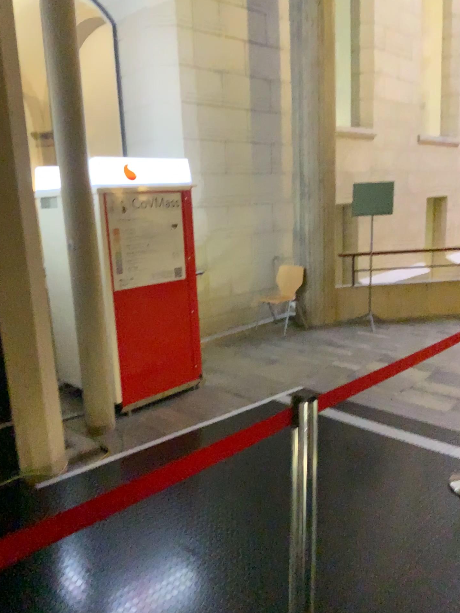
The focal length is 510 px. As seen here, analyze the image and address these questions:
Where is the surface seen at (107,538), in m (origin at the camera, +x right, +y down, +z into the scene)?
(-0.57, 1.08, 2.41)

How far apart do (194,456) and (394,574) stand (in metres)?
1.59

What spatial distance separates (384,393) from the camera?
4.56 m

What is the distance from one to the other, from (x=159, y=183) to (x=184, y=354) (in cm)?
151

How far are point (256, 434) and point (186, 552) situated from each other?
1.41 m

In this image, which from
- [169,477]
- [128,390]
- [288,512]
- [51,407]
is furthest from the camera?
[128,390]

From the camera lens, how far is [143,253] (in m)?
4.18

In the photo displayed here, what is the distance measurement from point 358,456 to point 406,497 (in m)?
0.49

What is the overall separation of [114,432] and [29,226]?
5.62 ft

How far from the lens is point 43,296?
9.99 ft

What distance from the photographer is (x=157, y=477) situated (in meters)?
0.99

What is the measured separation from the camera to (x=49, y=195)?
457 cm

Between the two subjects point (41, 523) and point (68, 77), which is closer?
point (41, 523)

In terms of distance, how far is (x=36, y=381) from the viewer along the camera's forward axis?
10.1 feet

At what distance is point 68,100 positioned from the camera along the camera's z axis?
136 inches

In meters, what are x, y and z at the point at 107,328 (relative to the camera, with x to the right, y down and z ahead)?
(-0.91, 0.16, 3.82)

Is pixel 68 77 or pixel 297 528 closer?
pixel 297 528

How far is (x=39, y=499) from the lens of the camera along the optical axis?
2.66 metres

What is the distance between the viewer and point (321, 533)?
244 centimetres

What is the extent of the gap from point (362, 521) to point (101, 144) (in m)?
3.42

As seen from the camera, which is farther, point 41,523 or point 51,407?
point 51,407

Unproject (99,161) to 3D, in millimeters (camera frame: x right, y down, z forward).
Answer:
(-987, -1098, 3882)

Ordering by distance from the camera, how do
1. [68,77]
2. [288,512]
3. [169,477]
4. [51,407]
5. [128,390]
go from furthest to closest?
[128,390] > [68,77] > [51,407] > [288,512] > [169,477]
